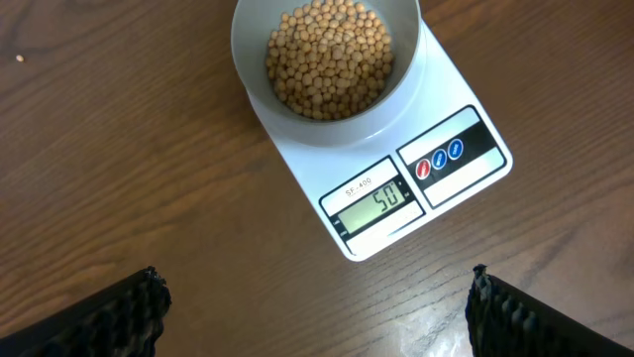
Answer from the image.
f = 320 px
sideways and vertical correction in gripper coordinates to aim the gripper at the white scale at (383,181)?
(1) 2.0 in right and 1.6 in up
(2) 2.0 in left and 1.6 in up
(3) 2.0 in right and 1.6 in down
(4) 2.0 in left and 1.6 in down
(3) 2.0 in right and 1.6 in down
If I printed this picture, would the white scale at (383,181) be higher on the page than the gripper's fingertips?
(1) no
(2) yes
(2) yes
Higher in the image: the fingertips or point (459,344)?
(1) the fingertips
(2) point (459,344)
(1) the fingertips
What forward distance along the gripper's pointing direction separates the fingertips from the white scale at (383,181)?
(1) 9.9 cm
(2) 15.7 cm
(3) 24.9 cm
(2) 15.7 cm
